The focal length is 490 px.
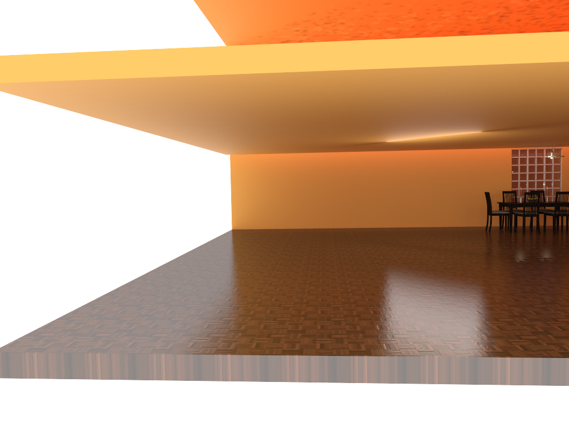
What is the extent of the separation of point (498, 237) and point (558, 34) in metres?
6.80

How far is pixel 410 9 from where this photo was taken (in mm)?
9050

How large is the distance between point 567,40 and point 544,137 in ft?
19.1

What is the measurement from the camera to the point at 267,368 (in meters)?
3.05

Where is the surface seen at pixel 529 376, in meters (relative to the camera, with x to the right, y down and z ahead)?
(1.45, 0.96, 2.92)

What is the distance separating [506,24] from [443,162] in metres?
3.03

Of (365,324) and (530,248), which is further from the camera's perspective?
(530,248)

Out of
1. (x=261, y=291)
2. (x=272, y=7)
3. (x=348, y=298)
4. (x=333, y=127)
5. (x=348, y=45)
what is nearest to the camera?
(x=348, y=45)

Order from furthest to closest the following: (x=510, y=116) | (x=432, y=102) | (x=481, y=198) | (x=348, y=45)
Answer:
(x=481, y=198)
(x=510, y=116)
(x=432, y=102)
(x=348, y=45)

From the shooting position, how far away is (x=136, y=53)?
299cm

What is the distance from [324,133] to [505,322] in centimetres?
371

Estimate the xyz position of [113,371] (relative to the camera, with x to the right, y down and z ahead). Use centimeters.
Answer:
(-109, 100, 313)

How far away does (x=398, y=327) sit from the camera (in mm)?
3575

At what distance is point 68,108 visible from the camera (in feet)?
13.5

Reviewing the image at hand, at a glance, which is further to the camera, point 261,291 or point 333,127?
point 333,127

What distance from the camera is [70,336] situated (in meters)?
3.50

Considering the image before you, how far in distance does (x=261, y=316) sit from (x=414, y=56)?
2.25 m

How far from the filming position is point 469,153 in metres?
11.0

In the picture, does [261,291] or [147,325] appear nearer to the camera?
[147,325]

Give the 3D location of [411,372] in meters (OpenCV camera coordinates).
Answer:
(0.77, 0.96, 2.98)

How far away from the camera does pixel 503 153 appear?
1094 cm

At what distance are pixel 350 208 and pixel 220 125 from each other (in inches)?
245

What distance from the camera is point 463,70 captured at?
2.98m
